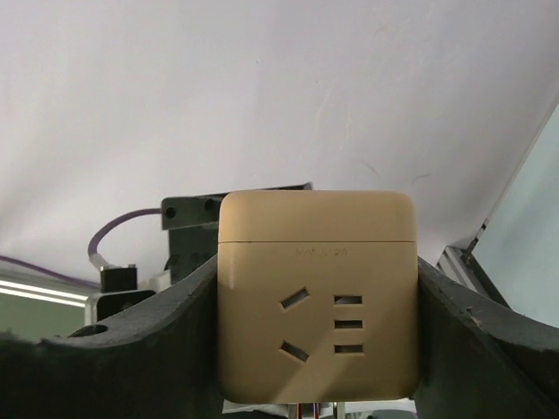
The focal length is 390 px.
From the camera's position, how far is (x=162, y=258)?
0.77 meters

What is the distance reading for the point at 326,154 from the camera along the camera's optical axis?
0.67 meters

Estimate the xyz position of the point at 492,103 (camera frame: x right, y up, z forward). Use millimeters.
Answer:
(359, 179, 616)

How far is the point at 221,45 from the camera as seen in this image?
0.60 meters

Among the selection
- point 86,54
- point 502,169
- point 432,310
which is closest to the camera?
point 432,310

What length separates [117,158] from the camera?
68.5 centimetres

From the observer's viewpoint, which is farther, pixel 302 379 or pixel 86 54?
pixel 86 54

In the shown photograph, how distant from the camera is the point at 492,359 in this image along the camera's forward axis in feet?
0.21

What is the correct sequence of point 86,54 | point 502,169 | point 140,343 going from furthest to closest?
point 502,169, point 86,54, point 140,343

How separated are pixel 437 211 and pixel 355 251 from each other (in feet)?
2.21

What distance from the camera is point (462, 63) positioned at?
0.59 m

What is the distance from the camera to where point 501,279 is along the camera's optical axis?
0.57 m

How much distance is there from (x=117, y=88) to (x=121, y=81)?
0.55 inches

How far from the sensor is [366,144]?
66.0 centimetres

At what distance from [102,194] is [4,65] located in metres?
0.23

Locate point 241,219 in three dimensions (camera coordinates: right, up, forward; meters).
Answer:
(-0.010, -0.003, 0.107)

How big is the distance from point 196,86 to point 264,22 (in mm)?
145

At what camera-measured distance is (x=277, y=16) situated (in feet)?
1.89

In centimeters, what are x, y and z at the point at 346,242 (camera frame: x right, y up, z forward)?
(1.9, -0.9, 10.4)

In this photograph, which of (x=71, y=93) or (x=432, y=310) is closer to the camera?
(x=432, y=310)

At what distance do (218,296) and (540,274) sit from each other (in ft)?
1.78

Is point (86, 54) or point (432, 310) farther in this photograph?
point (86, 54)

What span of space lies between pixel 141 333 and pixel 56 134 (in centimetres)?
70.0
